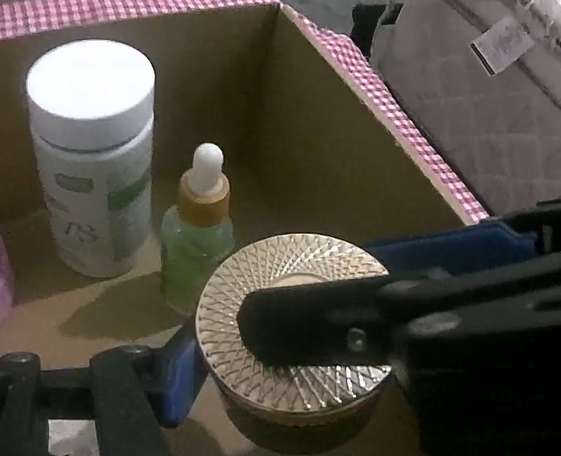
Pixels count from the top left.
cardboard box (x, y): (352, 104)
the green dropper bottle or point (70, 120) in front: Point (70, 120).
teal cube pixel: No teal cube visible.
